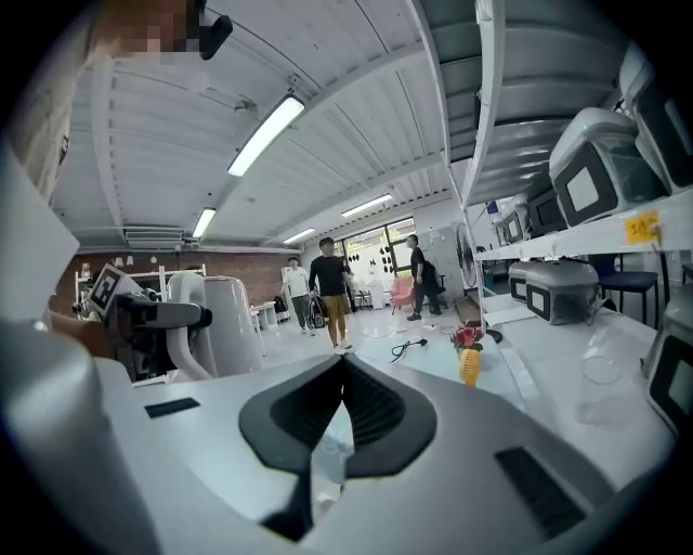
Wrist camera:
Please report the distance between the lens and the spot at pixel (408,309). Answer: Estimated at 3.86 meters.
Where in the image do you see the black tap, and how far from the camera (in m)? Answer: I can't see the black tap here.
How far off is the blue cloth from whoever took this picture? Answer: I can't see the blue cloth here.
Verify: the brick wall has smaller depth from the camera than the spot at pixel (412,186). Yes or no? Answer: no
